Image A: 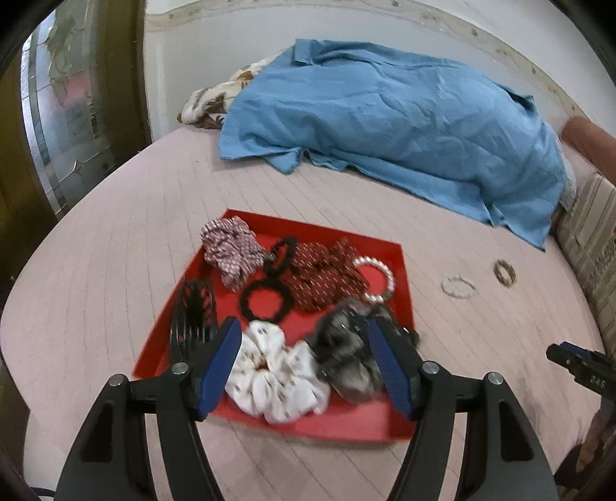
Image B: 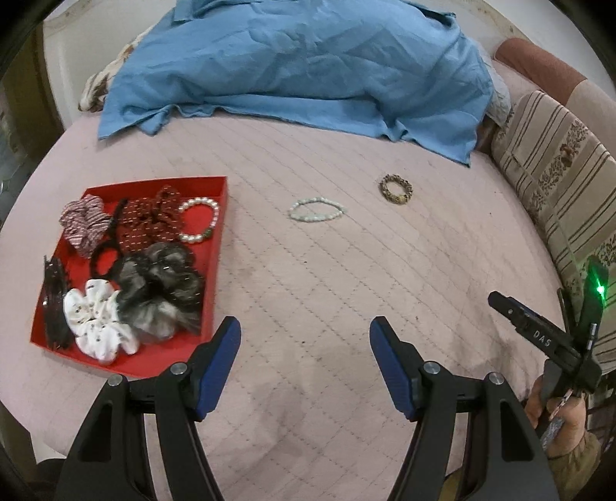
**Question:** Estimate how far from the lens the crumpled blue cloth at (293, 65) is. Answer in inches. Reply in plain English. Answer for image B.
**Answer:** Looks like 14.3 inches.

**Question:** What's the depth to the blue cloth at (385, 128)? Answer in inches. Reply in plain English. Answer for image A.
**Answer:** I'd say 17.3 inches.

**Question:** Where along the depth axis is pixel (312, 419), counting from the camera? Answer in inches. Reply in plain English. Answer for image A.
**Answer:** I'd estimate 6.6 inches.

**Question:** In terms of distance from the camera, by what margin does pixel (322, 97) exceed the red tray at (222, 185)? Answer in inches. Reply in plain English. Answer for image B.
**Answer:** by 6.0 inches

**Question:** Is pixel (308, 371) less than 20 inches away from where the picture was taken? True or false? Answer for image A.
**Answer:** True.

